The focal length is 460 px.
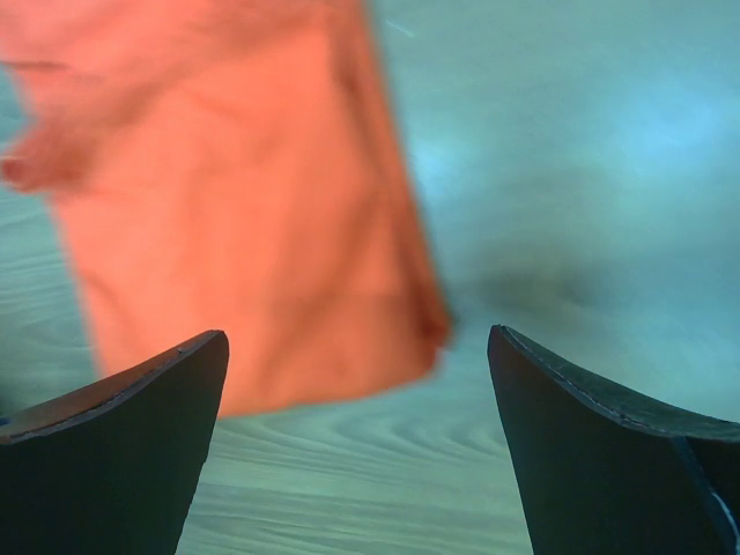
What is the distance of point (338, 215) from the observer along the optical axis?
0.211 meters

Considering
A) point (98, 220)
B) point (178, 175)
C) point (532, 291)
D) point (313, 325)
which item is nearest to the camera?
point (532, 291)

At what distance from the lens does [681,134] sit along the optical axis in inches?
6.37

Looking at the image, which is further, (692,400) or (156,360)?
(692,400)

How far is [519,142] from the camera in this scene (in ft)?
0.599

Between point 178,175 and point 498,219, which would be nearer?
point 498,219

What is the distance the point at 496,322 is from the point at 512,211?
48mm

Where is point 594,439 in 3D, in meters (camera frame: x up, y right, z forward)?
(-0.028, 0.039, 0.079)

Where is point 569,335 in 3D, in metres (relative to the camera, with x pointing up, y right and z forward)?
(-0.023, 0.082, 0.190)

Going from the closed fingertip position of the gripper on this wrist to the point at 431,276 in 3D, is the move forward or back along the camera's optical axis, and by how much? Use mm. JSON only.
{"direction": "forward", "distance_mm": 58}

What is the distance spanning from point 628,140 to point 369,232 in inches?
4.27

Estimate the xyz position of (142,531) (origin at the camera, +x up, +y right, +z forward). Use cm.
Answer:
(-5.3, -4.9, 9.6)

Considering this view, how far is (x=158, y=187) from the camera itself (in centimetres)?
25.8

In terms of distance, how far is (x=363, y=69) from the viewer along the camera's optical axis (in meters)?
0.199

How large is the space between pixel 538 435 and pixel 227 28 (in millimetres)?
225

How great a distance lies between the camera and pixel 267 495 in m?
0.273

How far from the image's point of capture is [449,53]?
18.6 cm

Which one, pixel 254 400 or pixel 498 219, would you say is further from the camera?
pixel 254 400

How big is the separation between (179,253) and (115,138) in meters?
0.078

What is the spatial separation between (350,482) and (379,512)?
0.022m

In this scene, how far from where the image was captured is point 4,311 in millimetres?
340

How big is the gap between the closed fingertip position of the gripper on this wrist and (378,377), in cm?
7.0

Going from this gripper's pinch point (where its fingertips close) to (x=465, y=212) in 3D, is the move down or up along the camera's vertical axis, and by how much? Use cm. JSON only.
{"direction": "up", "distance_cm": 4.9}

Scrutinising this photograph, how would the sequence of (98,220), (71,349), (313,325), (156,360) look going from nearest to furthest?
(156,360)
(313,325)
(98,220)
(71,349)

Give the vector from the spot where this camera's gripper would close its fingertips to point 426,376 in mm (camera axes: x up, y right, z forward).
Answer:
(-25, 30, 63)

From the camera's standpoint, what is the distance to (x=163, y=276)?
0.885ft

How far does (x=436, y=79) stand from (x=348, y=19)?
4.8cm
